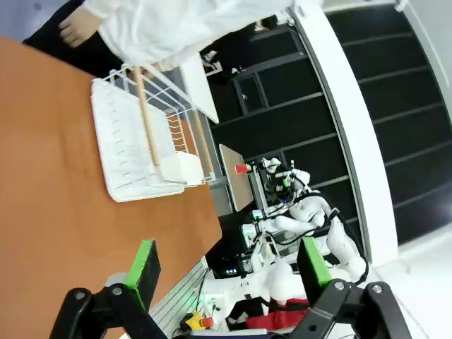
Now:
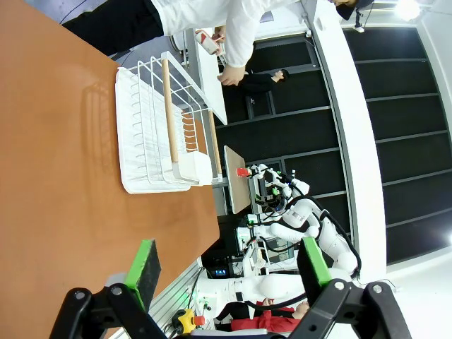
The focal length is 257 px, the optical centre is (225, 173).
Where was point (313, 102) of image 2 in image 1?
[305, 90]
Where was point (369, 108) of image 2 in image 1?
[362, 89]
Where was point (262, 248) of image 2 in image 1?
[270, 243]
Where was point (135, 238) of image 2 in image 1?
[128, 245]
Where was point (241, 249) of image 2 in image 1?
[249, 246]
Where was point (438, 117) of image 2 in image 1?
[433, 90]
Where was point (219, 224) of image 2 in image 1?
[222, 223]
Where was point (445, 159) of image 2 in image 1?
[444, 131]
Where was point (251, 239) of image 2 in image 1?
[257, 235]
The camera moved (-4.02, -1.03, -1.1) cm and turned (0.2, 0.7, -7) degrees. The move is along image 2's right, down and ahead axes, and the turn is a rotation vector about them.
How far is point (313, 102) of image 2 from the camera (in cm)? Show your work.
Same point in image 1: (305, 90)
Lens distortion: too large to triangulate
Estimated depth ≈ 456.9 cm
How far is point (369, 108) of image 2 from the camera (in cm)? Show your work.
Same point in image 1: (362, 89)
Lens distortion: too large to triangulate
Estimated depth ≈ 411.0 cm
